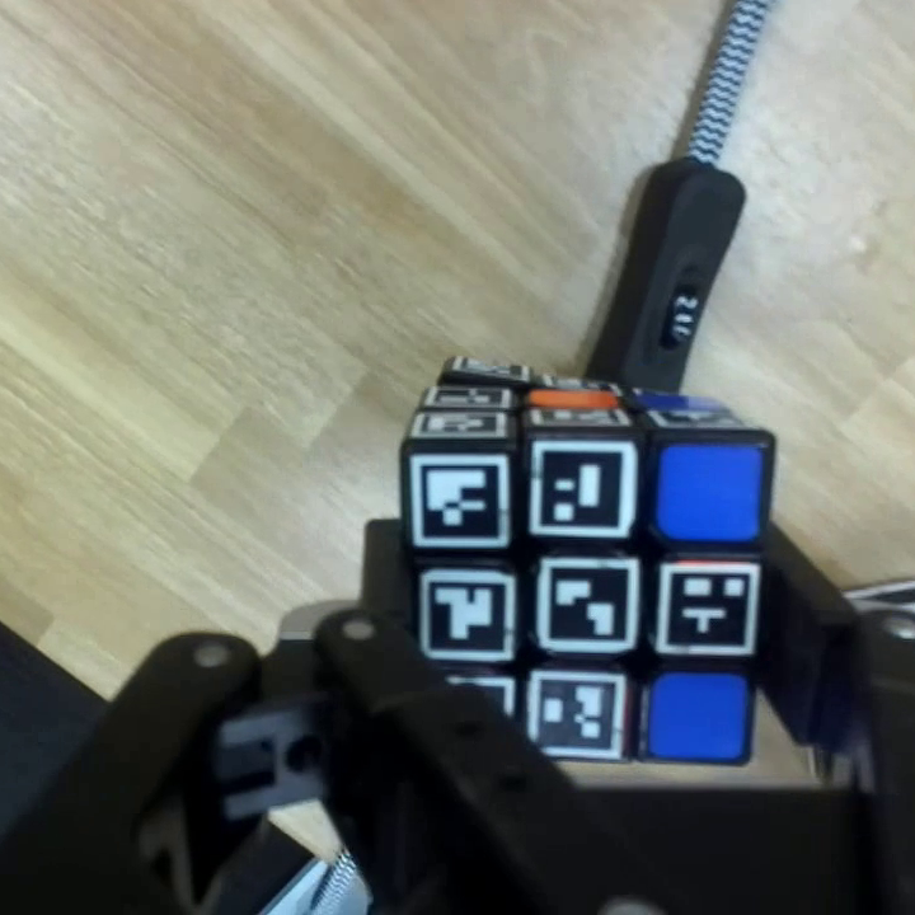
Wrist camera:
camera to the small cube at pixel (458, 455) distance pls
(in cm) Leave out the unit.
13.8
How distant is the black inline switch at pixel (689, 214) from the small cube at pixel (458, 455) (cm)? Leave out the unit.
9.0
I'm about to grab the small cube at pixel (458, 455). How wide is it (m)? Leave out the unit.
0.017
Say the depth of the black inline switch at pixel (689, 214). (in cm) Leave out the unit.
19.2
